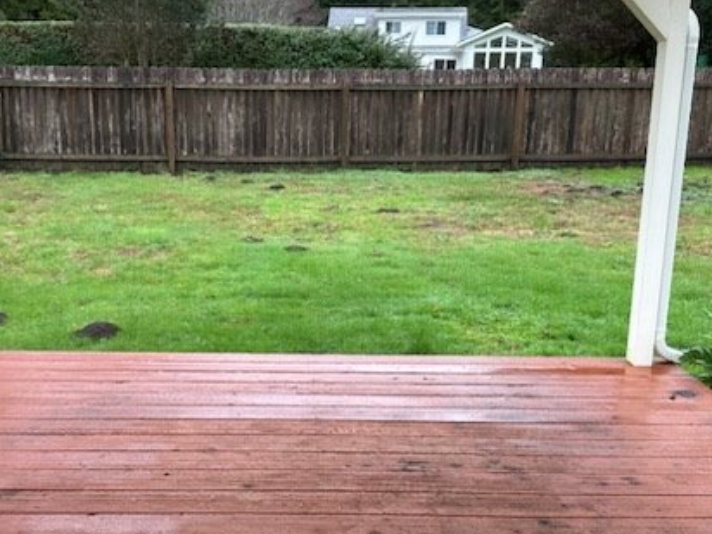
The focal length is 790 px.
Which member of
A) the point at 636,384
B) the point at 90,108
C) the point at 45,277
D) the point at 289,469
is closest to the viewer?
the point at 289,469

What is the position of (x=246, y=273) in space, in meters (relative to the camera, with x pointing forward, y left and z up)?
(5.57, 0.78, -0.05)

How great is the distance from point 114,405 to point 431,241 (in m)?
4.12

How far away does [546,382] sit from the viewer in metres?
3.26

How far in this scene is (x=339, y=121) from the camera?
32.0 feet

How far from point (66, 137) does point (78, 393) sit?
279 inches

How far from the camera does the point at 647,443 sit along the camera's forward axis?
266 centimetres

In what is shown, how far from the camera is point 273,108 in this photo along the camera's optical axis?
380 inches

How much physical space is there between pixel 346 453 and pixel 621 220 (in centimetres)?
551

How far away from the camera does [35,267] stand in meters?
5.59

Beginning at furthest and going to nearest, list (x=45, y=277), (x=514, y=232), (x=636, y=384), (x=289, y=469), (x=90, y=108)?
(x=90, y=108) > (x=514, y=232) > (x=45, y=277) > (x=636, y=384) > (x=289, y=469)

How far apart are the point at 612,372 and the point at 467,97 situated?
22.8ft

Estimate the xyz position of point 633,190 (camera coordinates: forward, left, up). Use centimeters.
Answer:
(859, -293, 80)

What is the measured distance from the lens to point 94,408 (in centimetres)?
280

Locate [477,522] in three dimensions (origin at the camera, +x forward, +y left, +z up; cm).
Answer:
(208, -32, -67)

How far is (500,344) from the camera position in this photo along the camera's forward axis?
14.3ft

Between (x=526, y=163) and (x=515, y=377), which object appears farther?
(x=526, y=163)

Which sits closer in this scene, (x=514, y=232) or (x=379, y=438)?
(x=379, y=438)

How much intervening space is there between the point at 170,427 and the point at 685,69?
7.69 feet

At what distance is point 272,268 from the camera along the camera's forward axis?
570 centimetres

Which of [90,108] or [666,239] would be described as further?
[90,108]

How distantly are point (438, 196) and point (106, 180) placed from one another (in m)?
3.71

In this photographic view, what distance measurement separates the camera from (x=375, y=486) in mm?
2265
